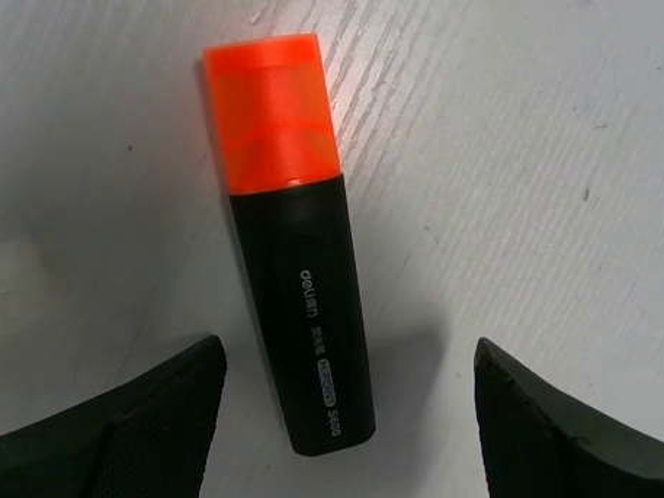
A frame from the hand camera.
Which is the far one, the orange highlighter located at (288,237) or the tabletop located at (603,148)? Tell me briefly.
The more distant is the tabletop.
quick q: the surface at (82,243) under 20 cm from the cam?
Yes.
How much more distant from the viewpoint is the surface at (462,119) than the surface at (531,427)? Tell me briefly.
About 6.0 cm.
What's the depth of the surface at (93,455) in this frame? Tell me briefly.
Roughly 8.1 cm from the viewpoint.
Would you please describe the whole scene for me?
A highlighter with a black body and a translucent orange cap lies on a pale, grained surface with a few dark specks. Two dark gripper fingers reach in from the bottom corners, on either side of the highlighter's lower end.
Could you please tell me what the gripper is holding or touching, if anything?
Nothing; its jaws are open.
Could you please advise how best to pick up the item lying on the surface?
Grip its body gently from both sides.
